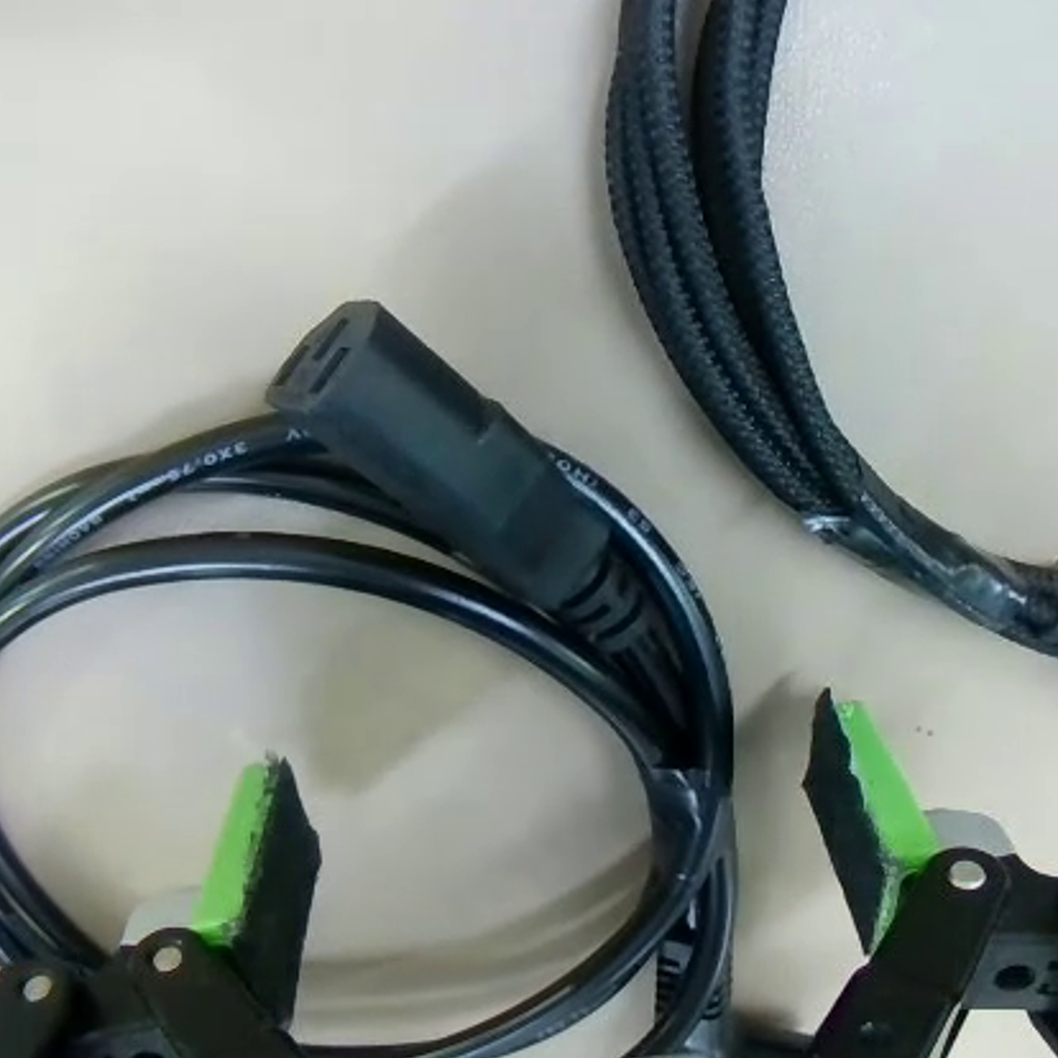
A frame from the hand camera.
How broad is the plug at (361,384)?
0.6 inches.
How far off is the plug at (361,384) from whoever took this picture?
3.9 inches.
